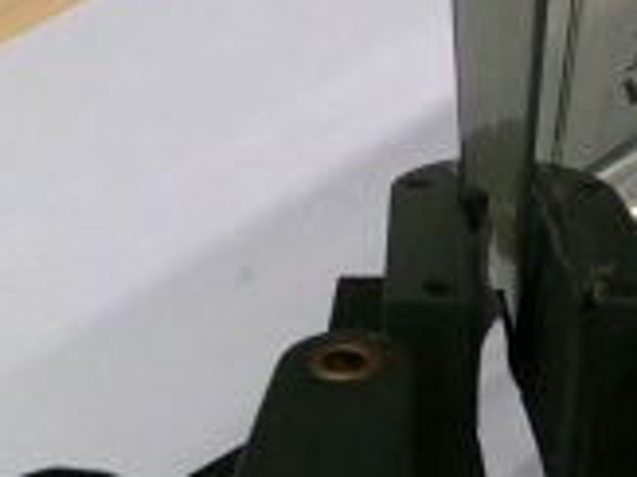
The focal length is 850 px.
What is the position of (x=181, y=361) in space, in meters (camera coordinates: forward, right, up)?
(0.171, -0.026, -0.024)

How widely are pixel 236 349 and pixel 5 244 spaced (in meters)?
0.064

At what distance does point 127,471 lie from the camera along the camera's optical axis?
0.161 metres

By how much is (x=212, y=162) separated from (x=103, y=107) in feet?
0.123

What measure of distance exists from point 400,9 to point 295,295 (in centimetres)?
8.3

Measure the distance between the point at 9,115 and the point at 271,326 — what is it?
0.098 metres

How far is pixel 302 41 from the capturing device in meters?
0.215

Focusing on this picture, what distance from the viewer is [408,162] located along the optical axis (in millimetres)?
186

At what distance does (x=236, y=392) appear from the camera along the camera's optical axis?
0.164m

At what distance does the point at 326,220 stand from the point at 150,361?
4.5cm

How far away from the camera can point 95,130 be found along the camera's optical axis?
0.701ft

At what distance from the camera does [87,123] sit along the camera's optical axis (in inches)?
8.47

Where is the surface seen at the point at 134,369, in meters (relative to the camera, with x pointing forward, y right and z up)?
(0.172, -0.035, -0.026)

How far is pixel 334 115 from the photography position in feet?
0.650

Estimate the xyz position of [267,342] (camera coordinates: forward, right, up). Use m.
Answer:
(0.169, -0.009, -0.020)

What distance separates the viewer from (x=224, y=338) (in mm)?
171

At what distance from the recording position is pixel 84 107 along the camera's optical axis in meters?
0.219
